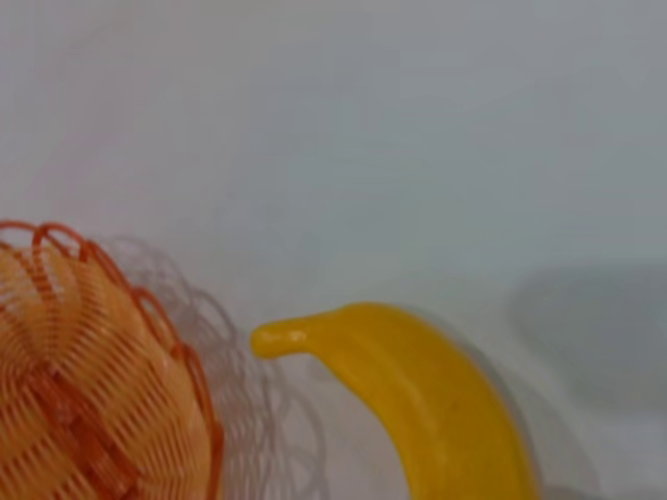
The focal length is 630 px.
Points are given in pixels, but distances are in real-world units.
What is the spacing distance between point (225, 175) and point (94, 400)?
0.121 meters

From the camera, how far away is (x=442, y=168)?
0.924 ft

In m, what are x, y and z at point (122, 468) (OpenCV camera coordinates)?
(-0.086, 0.085, 0.251)

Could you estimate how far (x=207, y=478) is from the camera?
234 mm

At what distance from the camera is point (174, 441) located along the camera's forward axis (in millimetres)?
246

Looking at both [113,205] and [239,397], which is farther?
[113,205]

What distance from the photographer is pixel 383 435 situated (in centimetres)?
23.7

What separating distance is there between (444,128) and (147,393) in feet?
0.569

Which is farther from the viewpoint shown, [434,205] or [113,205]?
[113,205]

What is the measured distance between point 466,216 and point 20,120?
0.890 ft

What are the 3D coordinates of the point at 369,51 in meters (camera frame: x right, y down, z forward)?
(0.015, -0.102, 0.325)

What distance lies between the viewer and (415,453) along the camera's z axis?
7.61 inches

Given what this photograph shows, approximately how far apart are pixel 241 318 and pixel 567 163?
0.504 feet

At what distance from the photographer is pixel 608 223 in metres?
0.248

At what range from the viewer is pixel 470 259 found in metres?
0.258

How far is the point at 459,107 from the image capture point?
293 millimetres

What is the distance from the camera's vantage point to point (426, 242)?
0.879 ft

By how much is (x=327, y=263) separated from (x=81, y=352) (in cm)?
11.5

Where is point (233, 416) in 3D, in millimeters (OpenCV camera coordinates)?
(-43, 67, 258)

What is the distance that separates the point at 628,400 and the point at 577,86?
138 mm

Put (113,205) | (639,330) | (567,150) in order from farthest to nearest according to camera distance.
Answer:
(113,205) → (567,150) → (639,330)

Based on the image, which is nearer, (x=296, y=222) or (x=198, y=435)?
(x=198, y=435)

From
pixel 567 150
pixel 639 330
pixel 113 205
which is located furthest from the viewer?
pixel 113 205
